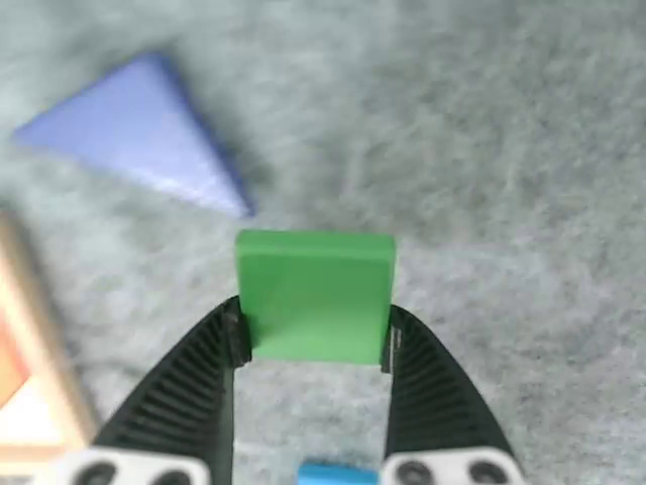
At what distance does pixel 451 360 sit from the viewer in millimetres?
100

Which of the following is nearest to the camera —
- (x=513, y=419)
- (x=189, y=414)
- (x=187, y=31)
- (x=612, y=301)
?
(x=189, y=414)

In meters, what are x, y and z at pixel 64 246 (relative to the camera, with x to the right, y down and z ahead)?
(-0.086, 0.001, 0.146)

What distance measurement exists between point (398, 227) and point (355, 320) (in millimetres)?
40

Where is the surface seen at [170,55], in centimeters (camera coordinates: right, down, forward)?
(-4.1, -4.7, 11.5)

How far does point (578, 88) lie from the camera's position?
11.6cm

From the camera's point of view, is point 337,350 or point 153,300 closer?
point 337,350

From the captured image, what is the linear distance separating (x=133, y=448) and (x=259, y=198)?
76mm

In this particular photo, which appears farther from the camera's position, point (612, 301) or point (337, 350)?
point (612, 301)

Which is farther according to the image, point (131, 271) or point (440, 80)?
point (131, 271)

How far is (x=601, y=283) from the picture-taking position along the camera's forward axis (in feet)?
0.475

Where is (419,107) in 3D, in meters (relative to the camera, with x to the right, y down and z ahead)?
(0.023, -0.036, 0.120)

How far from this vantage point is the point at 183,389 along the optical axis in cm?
9.0

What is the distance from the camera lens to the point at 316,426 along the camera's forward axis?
18.4 cm

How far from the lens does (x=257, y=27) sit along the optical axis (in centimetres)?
11.2

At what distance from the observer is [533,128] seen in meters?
0.122

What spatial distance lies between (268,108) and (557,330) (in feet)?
0.389

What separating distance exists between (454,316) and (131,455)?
4.35 inches

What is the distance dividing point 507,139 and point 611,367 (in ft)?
0.317

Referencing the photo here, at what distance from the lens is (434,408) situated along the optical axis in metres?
0.088

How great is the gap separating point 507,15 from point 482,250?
65mm

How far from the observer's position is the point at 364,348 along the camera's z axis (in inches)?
4.46

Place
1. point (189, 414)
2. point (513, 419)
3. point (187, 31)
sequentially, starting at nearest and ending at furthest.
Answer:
point (189, 414) → point (187, 31) → point (513, 419)
